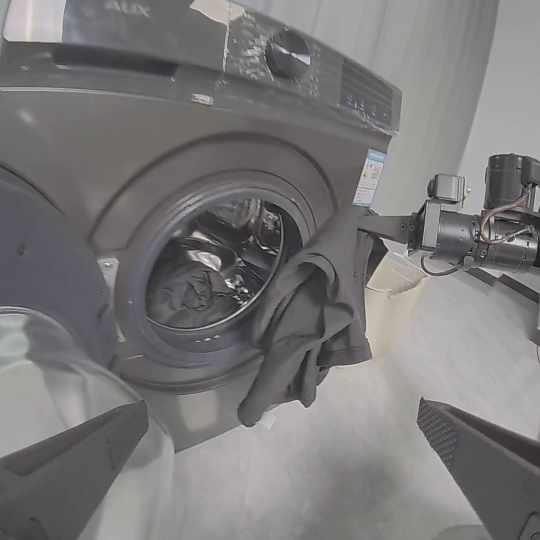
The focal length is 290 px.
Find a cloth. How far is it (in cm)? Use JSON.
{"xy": [308, 324], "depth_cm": 33.0}
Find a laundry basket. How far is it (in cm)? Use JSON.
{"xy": [396, 304], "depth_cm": 96.5}
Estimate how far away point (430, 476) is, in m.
0.644
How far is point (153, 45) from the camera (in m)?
0.226
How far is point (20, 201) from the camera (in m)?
0.133
